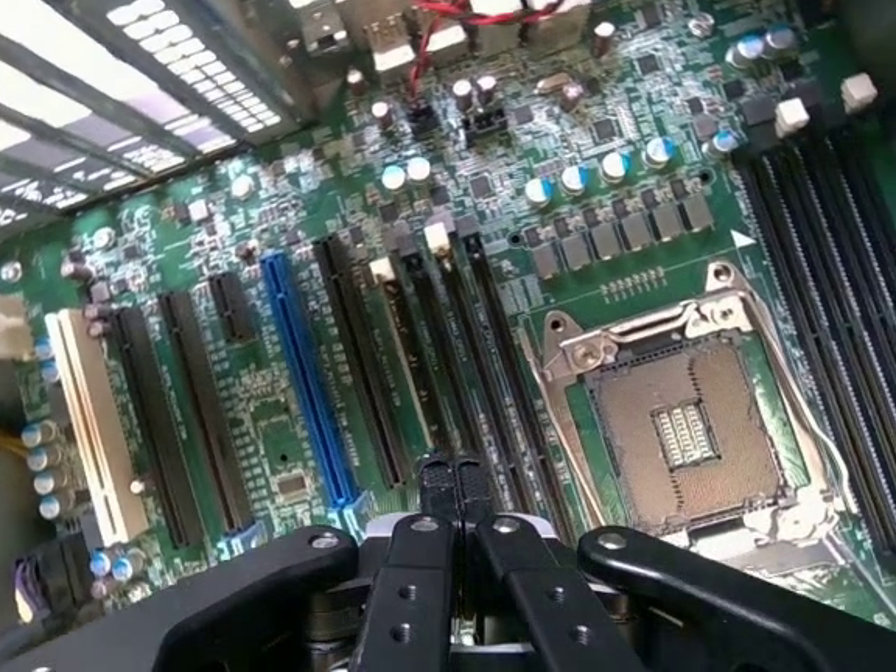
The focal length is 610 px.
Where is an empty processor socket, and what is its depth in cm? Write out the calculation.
Position in the image: (685, 423)
Opposite edges: (658, 353), (714, 521)
Span in pixels = sqrt((714 - 658)^2 + (521 - 353)^2) = 177 px
Actual span: about 5.7 cm
Depth = focal length * actual span / span in pixels = 610 * 5.7 / 177 = 19.6 cm
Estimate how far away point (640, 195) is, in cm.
20.7
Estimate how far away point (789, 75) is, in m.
0.202
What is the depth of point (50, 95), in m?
0.160
